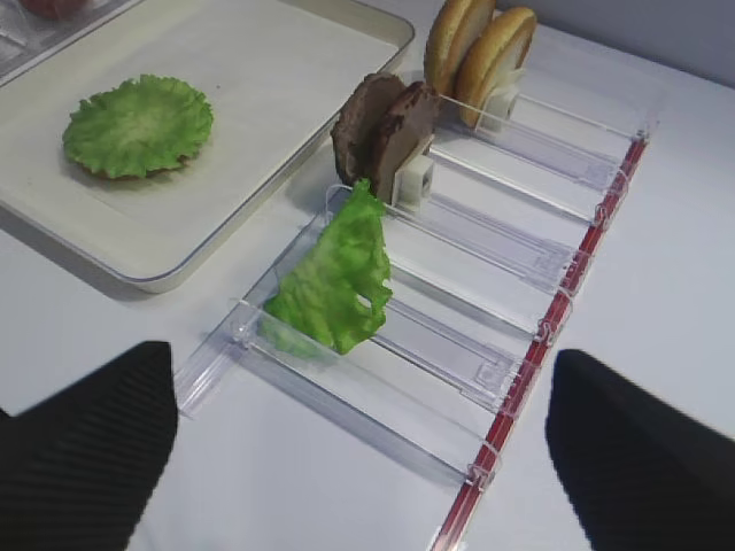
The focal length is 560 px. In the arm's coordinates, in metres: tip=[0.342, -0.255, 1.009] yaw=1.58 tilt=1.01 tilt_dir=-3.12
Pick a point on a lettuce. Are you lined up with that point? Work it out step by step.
Lettuce: pixel (333, 297)
Spot straight below the gripper: (371, 545)
Error right in the image ≈ -0.022 m
Error up in the image ≈ 0.122 m
Image right, in the arm's axes = (cos(yaw), sin(yaw)) = (cos(1.58), sin(1.58)) = (-0.009, 1.000)
Image up, in the arm's axes = (-sin(yaw), cos(yaw)) = (-1.000, -0.009)
Move = error right * image right + error up * image up = -0.022 * (-0.009, 1.000) + 0.122 * (-1.000, -0.009) = (-0.122, -0.023) m
New position = tip + move = (0.342, -0.255) + (-0.122, -0.023) = (0.220, -0.278) m
Distance to move = sqrt((-0.122)^2 + (-0.023)^2) = 0.124 m
Lined up (within 0.02 m)? 0.124 >= 0.02, so no
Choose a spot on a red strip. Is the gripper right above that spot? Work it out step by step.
Red strip: pixel (471, 493)
Spot straight below the gripper: (371, 545)
Error right in the image ≈ 0.055 m
Error up in the image ≈ 0.026 m
Image right, in the arm's axes = (cos(yaw), sin(yaw)) = (cos(1.58), sin(1.58)) = (-0.009, 1.000)
Image up, in the arm's axes = (-sin(yaw), cos(yaw)) = (-1.000, -0.009)
Move = error right * image right + error up * image up = 0.055 * (-0.009, 1.000) + 0.026 * (-1.000, -0.009) = (-0.026, 0.055) m
New position = tip + move = (0.342, -0.255) + (-0.026, 0.055) = (0.316, -0.200) m
Distance to move = sqrt((-0.026)^2 + 0.055^2) = 0.061 m
Lined up (within 0.02 m)? 0.061 >= 0.02, so no
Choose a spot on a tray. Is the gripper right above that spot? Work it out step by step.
Tray: pixel (149, 232)
Spot straight below the gripper: (371, 545)
Error right in the image ≈ -0.162 m
Error up in the image ≈ 0.206 m
Image right, in the arm's axes = (cos(yaw), sin(yaw)) = (cos(1.58), sin(1.58)) = (-0.009, 1.000)
Image up, in the arm's axes = (-sin(yaw), cos(yaw)) = (-1.000, -0.009)
Move = error right * image right + error up * image up = -0.162 * (-0.009, 1.000) + 0.206 * (-1.000, -0.009) = (-0.205, -0.164) m
New position = tip + move = (0.342, -0.255) + (-0.205, -0.164) = (0.137, -0.419) m
Distance to move = sqrt((-0.205)^2 + (-0.164)^2) = 0.263 m
Lined up (within 0.02 m)? 0.263 >= 0.02, so no
